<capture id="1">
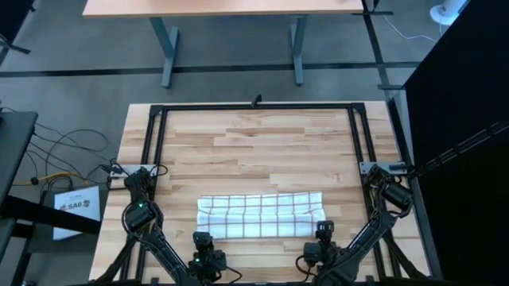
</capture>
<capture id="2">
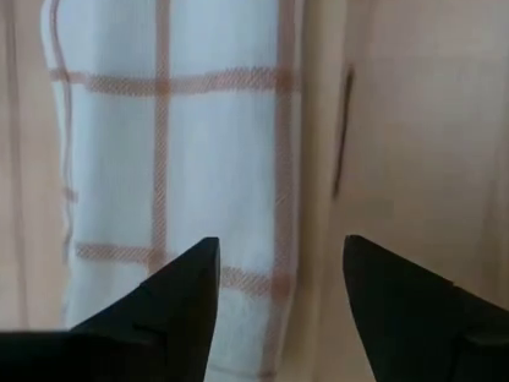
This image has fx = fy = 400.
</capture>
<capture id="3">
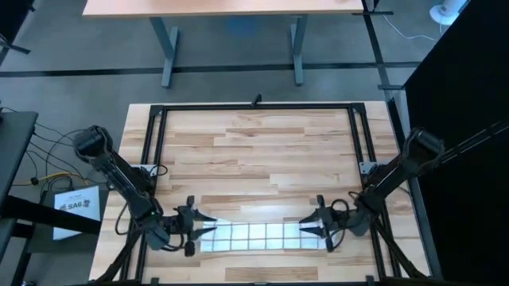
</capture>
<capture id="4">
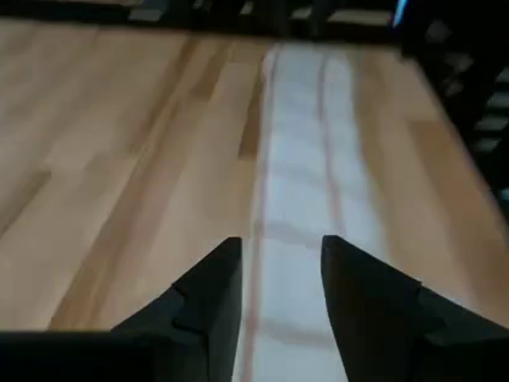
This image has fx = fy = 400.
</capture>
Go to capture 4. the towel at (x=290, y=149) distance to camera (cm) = 42.0
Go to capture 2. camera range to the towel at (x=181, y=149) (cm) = 15.4
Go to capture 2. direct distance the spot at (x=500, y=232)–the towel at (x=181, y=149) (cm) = 10.9
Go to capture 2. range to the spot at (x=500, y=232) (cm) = 9.3
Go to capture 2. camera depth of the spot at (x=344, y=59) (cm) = 11.2
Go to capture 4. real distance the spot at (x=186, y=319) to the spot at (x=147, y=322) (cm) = 0.6
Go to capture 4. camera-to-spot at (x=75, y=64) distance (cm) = 55.0
